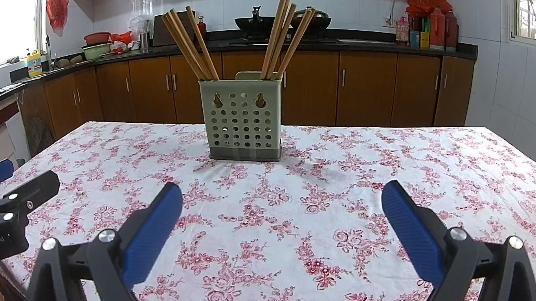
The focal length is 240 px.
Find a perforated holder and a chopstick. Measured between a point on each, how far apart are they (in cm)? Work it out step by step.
Perforated holder: pixel (241, 108), depth ≈ 38.5 cm
Chopstick: pixel (208, 59), depth ≈ 34.6 cm
Gap in the image plane ≈ 8.6 cm
Depth gap = 38.5 - 34.6 = 3.9 cm
Total distance = sqrt(gap in the image plane^2 + depth gap^2) = sqrt(8.6^2 + 3.9^2) = 9.4 cm
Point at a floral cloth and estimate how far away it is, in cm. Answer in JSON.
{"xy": [282, 266], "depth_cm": 21.3}
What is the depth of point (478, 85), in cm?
144.4
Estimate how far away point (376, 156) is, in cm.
43.1
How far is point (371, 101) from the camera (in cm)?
160.4
